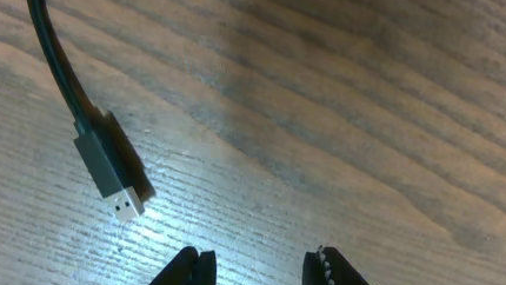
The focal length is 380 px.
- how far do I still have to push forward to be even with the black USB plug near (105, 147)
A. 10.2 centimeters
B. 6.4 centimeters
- B
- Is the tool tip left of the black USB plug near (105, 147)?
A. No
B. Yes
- A
